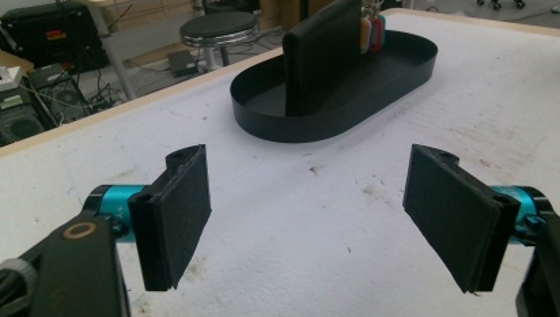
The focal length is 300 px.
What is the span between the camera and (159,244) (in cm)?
7.1

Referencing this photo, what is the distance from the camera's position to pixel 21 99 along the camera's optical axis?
1.17 m

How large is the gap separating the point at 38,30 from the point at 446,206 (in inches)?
108.81

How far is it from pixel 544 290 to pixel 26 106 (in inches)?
60.11

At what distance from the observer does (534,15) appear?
246.2 centimetres

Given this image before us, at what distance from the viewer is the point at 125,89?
5.483ft

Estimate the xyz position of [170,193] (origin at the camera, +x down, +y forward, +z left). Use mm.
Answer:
(9, 74, 28)

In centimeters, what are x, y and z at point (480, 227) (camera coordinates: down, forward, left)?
(1.7, 7.1, -4.9)

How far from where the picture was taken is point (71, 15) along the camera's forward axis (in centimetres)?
199.0

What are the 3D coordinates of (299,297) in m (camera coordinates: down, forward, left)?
(0.082, 0.174, -0.012)

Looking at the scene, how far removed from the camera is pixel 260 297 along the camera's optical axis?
17.6 cm

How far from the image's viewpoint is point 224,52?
48.42 inches

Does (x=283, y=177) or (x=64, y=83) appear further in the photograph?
(x=64, y=83)

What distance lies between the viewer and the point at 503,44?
45.0 centimetres

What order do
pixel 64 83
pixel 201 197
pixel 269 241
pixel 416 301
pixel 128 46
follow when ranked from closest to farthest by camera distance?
pixel 201 197, pixel 416 301, pixel 269 241, pixel 64 83, pixel 128 46

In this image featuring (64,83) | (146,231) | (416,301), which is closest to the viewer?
(146,231)

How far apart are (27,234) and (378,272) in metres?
0.26

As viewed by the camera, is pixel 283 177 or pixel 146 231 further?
pixel 283 177

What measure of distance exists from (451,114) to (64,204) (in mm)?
384

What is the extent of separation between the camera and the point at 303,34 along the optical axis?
266 mm

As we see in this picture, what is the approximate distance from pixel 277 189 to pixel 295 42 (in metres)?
0.13

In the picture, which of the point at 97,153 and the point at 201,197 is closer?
the point at 201,197
